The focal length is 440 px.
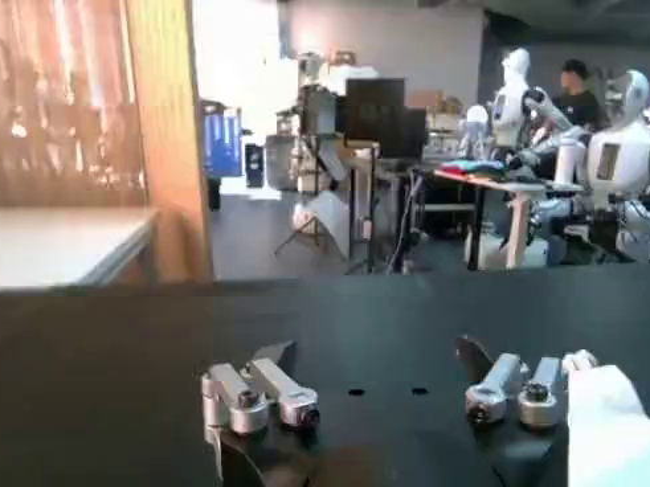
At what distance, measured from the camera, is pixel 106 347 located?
0.465m

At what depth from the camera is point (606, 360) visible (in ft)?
1.422

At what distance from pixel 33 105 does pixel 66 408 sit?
1.171m

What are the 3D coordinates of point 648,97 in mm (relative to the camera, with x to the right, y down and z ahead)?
(1383, -627, 1750)

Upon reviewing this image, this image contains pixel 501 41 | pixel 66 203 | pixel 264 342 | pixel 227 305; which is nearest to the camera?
pixel 264 342

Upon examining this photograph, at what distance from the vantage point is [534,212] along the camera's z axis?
82.33 inches

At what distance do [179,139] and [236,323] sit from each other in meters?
0.688

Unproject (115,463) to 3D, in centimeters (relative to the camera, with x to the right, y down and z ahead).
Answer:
(-14.3, 15.2, 31.1)

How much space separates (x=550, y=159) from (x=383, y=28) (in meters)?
5.101

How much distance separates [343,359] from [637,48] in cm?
751.1

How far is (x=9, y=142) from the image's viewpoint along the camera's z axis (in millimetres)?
1263

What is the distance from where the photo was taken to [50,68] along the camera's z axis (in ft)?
4.071

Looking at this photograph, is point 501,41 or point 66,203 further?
point 501,41

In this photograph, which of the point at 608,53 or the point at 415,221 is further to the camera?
the point at 608,53

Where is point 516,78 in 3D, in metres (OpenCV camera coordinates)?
(1.263, -1.082, 2.771)

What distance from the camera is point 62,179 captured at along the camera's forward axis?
1313 mm

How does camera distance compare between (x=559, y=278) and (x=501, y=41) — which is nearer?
(x=559, y=278)

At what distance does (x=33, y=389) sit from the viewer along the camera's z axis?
397 mm

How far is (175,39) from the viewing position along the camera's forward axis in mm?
967

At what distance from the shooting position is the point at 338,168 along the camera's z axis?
3928mm

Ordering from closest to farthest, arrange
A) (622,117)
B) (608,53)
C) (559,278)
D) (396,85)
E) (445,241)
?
(559,278) → (622,117) → (396,85) → (445,241) → (608,53)

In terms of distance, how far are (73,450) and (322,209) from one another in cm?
309.7

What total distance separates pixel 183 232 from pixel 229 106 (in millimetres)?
6373
